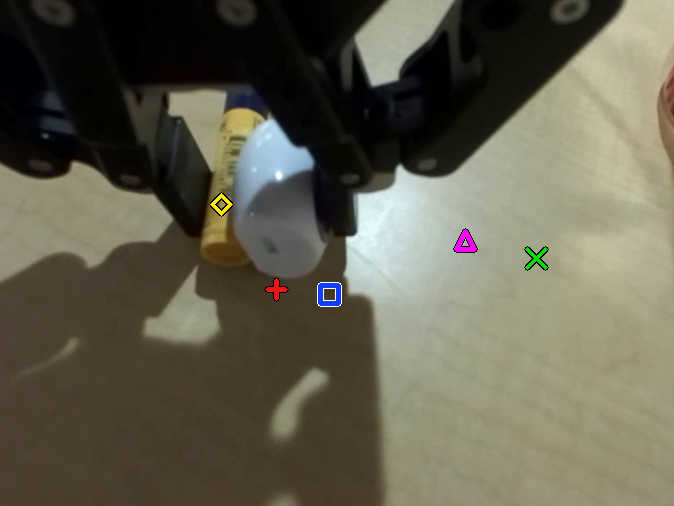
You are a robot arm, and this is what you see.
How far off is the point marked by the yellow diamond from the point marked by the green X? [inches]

4.4 inches

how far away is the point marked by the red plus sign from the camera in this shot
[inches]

6.6 inches

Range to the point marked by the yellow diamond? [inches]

6.3 inches

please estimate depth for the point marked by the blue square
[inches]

6.6 inches

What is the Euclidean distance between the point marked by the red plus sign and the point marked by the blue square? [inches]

0.7 inches

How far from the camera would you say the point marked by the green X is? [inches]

7.2 inches

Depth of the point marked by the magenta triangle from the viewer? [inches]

7.2 inches

